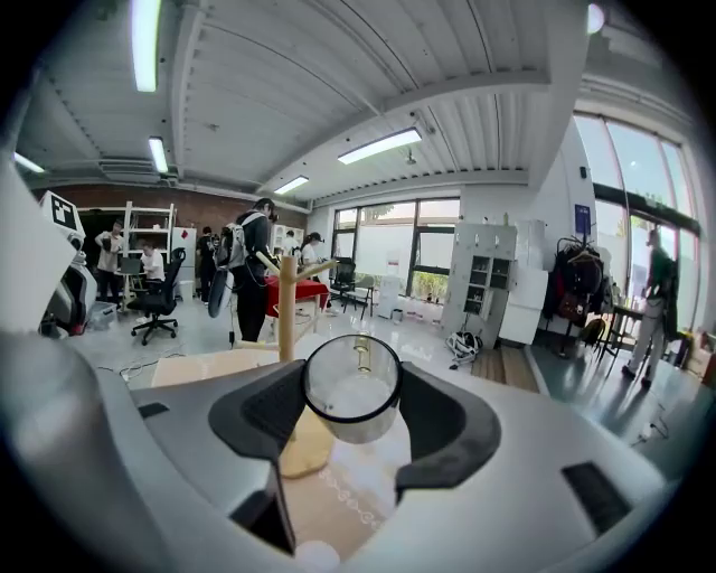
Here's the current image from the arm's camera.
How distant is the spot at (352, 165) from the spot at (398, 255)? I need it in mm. around 2018 millimetres
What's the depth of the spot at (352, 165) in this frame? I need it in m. around 2.838 metres
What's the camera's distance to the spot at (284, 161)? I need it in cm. around 269.1 centimetres
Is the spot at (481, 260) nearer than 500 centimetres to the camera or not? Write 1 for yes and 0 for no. 1
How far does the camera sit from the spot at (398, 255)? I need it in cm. around 345.3 centimetres
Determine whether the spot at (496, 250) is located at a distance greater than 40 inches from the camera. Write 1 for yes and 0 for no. 1
